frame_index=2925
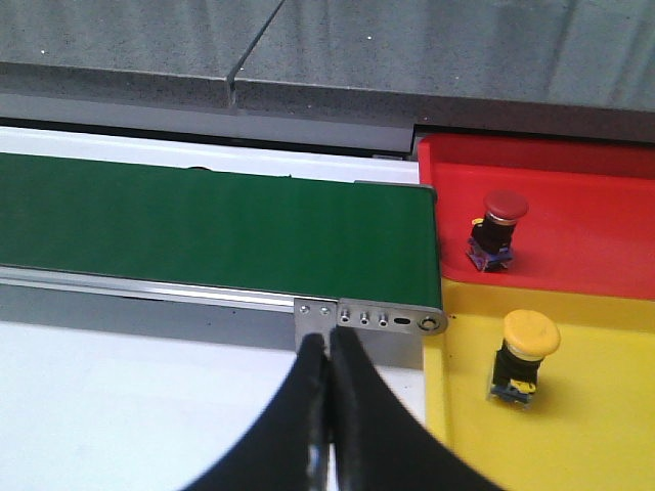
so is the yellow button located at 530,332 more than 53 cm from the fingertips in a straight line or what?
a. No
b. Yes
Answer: a
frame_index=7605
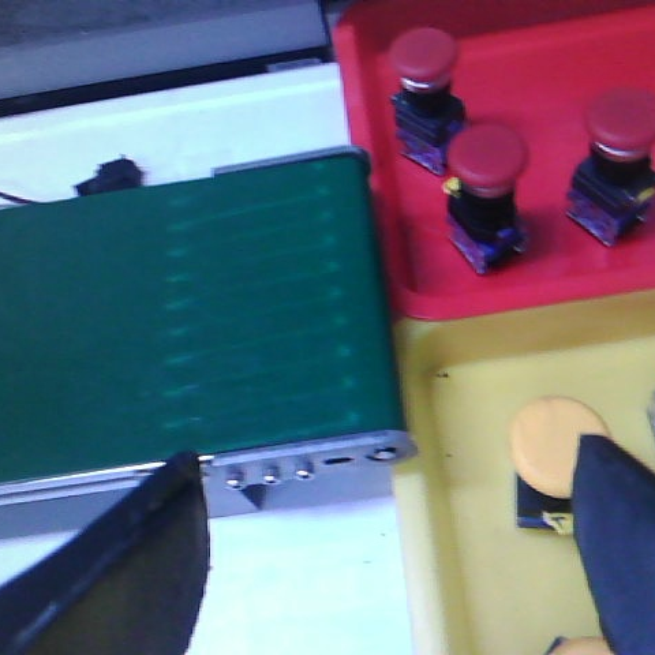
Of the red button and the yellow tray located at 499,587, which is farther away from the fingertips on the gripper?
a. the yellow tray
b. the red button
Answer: b
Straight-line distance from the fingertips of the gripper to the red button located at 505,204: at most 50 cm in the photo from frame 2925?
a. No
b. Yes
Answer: b
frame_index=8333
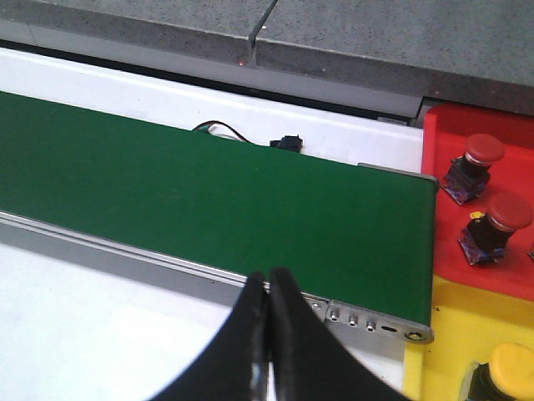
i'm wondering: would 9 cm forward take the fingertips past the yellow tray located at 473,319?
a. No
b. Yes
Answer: a
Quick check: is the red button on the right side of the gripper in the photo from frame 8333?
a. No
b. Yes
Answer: b
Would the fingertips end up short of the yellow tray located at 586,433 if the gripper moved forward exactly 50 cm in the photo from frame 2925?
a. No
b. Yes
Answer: a
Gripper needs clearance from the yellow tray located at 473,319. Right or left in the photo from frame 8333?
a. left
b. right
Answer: a
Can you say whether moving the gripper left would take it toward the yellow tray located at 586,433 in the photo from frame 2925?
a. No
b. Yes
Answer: a
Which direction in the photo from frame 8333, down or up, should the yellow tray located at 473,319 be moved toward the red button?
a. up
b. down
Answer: a
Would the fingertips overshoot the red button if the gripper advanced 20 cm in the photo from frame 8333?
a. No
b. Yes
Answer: a
